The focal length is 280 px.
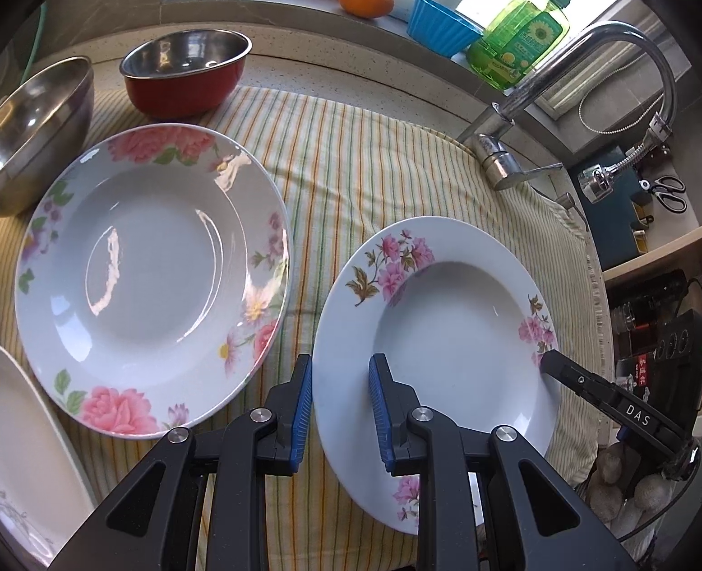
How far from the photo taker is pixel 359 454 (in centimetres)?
10.8

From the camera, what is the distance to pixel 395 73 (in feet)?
1.024

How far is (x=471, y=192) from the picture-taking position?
0.257m

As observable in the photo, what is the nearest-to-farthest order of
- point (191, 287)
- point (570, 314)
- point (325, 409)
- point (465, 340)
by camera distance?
point (325, 409), point (191, 287), point (465, 340), point (570, 314)

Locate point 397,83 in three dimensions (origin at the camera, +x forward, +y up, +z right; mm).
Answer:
(330, 300, 71)

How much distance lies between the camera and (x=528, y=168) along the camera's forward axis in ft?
1.429

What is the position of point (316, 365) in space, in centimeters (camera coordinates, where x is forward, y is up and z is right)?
(11.3, -3.4, -1.4)

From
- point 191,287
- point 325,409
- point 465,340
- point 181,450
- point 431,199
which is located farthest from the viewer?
point 431,199

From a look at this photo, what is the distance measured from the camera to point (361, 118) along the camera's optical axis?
23.7 cm

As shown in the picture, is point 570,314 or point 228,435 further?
point 570,314

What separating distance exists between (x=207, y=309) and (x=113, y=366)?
67mm

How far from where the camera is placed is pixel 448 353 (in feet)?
0.536

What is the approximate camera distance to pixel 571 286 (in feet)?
1.007

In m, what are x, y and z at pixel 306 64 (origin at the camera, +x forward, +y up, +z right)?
(0.292, 0.308, -0.059)

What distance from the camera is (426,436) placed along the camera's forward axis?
7.0 centimetres

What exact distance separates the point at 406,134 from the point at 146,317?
0.901ft

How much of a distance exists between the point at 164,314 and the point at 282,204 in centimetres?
9.2

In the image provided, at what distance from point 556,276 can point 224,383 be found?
382 mm

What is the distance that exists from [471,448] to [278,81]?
1.237 ft

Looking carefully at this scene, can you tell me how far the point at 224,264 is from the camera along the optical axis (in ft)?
0.477

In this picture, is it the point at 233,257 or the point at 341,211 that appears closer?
the point at 233,257

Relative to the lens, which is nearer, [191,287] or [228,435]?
[228,435]

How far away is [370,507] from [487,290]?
6.08 inches
